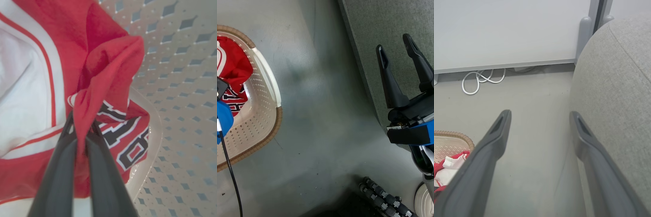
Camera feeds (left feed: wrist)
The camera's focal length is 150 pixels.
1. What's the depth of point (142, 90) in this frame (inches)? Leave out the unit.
6.2
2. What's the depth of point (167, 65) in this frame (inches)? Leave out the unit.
4.5
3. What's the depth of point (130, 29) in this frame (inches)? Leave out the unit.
4.1
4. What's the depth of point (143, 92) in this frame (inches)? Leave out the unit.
6.3
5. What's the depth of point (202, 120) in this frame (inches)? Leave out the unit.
5.0
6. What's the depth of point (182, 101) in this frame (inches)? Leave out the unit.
5.2
